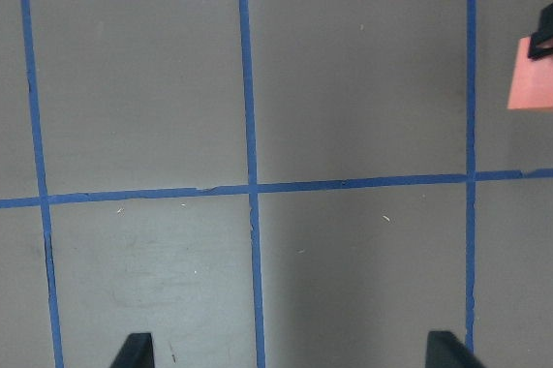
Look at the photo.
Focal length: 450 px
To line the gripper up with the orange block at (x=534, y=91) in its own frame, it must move 10.6 centimeters up.
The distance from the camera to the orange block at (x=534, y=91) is 36.4 centimeters.
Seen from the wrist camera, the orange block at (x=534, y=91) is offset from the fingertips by 20.7 centimeters to the right.
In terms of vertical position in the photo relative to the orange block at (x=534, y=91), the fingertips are further down.
